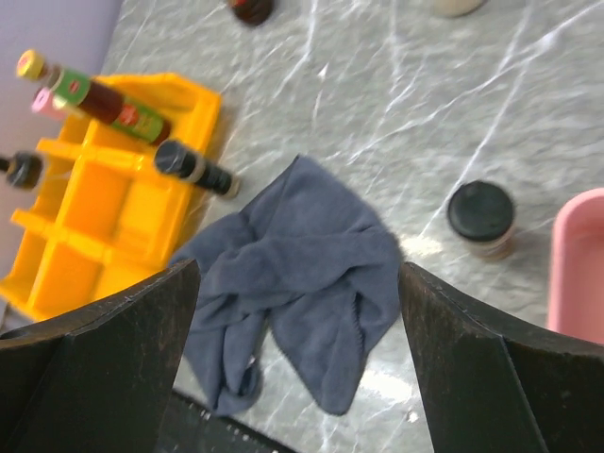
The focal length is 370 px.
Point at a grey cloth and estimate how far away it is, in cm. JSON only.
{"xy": [305, 261], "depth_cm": 37.6}
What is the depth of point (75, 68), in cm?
71.5
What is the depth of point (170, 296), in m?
0.121
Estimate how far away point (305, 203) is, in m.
0.412
